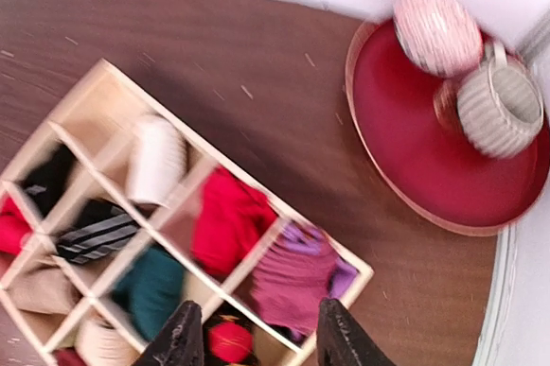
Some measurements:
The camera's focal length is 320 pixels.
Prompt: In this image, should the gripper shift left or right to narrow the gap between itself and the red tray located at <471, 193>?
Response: Right.

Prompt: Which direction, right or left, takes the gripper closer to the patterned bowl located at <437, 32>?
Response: Right.

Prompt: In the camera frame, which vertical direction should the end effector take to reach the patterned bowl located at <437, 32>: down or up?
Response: Up.

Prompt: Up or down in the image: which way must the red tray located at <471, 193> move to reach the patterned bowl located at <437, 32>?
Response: Up.

